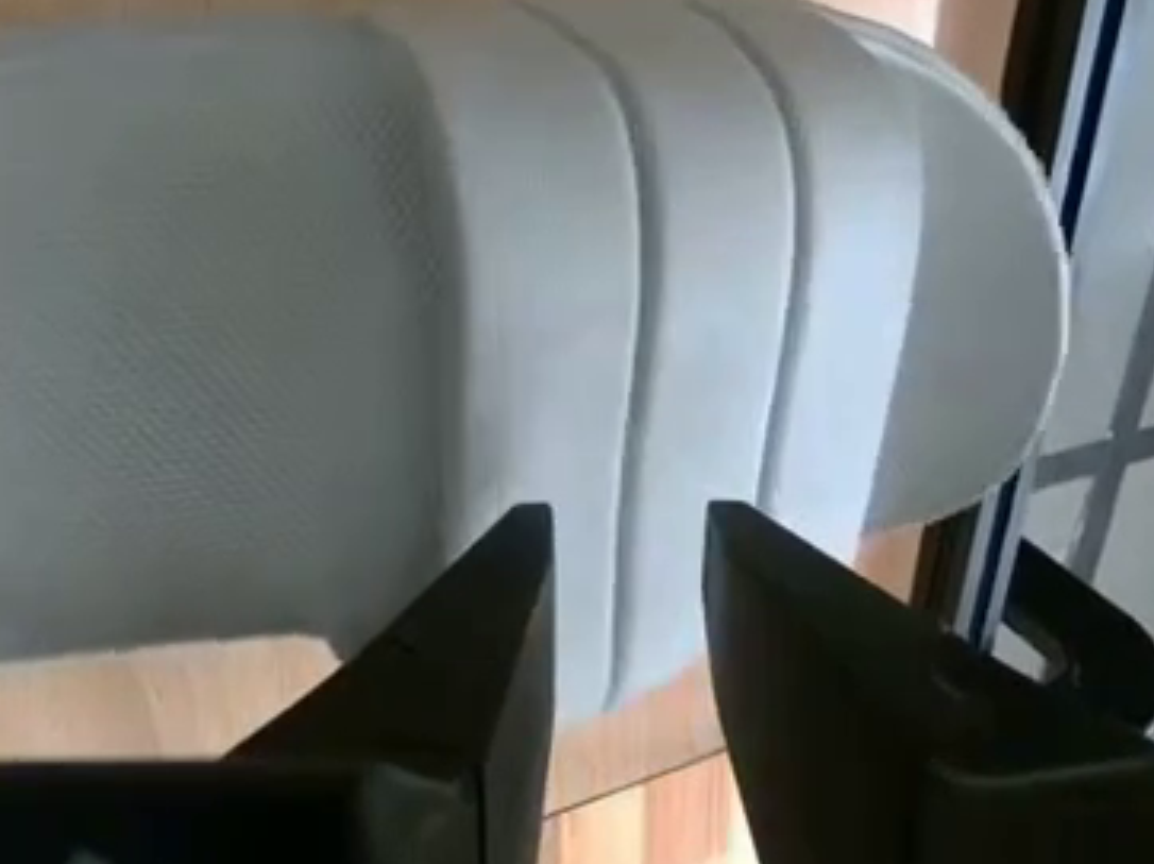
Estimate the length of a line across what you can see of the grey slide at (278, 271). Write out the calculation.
Actual span ≈ 8.1 cm
Edges: (271, 17), (290, 632)
Apparent span = √((290 - 271)² + (632 - 17)²) = 615 px
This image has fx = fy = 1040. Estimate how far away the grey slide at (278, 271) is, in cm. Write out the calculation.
Depth = focal length × actual span / apparent span = 1040 × 8.1 / 615 = 13.7 cm
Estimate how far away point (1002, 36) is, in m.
0.243
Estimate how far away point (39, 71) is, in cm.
11.5
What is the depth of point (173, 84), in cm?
11.9
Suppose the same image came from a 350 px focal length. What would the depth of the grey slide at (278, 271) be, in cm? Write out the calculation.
Depth = focal length × actual span / apparent span = 350 × 8.1 / 615 = 4.6 cm
